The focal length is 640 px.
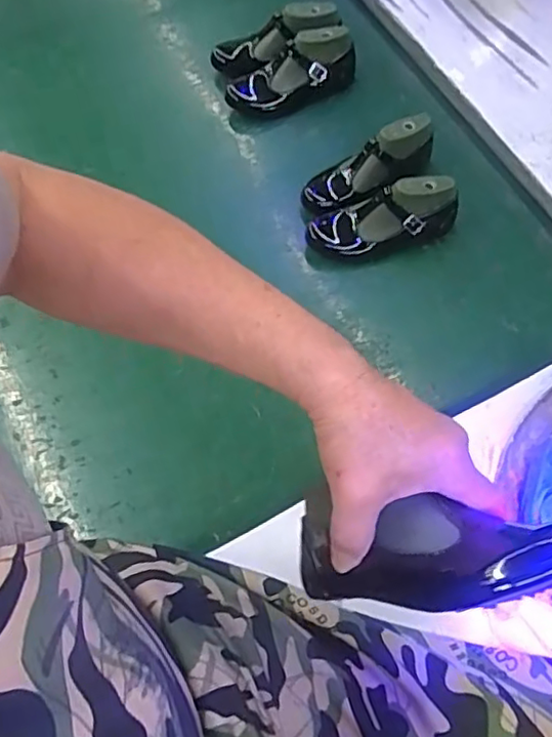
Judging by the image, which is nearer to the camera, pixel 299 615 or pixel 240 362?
pixel 240 362

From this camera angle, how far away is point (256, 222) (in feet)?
2.99

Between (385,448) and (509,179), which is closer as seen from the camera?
(385,448)

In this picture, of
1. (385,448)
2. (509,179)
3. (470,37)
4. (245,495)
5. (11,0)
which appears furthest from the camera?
(11,0)

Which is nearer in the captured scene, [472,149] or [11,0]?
[472,149]

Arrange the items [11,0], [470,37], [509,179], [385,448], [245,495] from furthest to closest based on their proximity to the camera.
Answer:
[11,0] > [470,37] > [509,179] > [245,495] > [385,448]

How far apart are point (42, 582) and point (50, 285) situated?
18.5 cm

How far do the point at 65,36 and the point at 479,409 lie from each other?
0.94 metres

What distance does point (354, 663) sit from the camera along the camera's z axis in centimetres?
50.0

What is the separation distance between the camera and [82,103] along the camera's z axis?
1141mm

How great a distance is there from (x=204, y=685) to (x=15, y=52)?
107.4 centimetres

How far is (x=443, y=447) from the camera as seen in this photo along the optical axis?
0.36m

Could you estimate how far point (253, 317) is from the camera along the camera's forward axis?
1.212ft

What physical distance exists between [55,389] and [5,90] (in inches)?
24.41

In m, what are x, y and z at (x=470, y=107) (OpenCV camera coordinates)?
(0.279, -0.373, 0.905)

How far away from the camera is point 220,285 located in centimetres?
37.7

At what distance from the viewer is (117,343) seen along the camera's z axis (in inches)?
32.85

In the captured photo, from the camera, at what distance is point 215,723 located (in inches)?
16.25

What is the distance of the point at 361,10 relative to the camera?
3.368ft

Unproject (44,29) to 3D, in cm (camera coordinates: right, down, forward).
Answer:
(-38.9, -57.2, 111.1)

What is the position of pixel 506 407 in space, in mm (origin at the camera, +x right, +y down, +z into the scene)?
(261, 44, 706)

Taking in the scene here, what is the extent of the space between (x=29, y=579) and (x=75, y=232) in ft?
0.65

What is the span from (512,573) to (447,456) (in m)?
0.07
